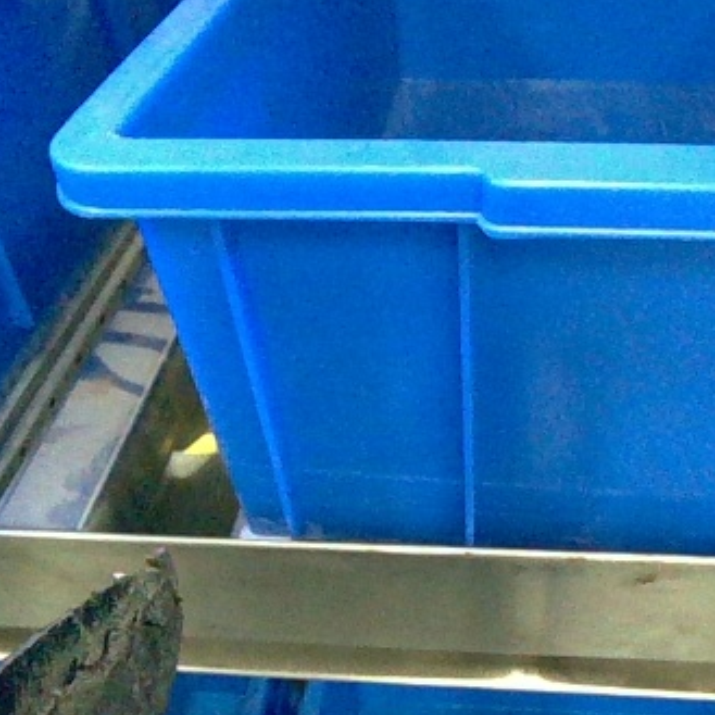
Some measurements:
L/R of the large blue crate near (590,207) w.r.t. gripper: right
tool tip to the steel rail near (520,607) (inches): 7.8
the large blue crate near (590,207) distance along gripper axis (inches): 4.8
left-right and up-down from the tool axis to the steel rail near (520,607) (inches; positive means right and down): (0.5, 5.3)
